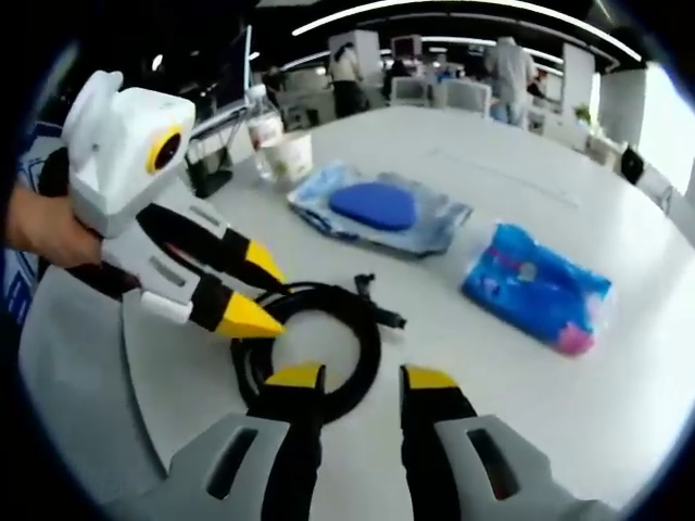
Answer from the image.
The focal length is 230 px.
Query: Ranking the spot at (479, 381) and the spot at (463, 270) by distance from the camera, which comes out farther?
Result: the spot at (463, 270)
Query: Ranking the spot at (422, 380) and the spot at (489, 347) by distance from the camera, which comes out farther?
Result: the spot at (489, 347)
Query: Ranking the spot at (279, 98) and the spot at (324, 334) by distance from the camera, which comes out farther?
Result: the spot at (279, 98)
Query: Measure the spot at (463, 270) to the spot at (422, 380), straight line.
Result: 5.2in
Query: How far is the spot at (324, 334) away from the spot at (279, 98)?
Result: 200.1in
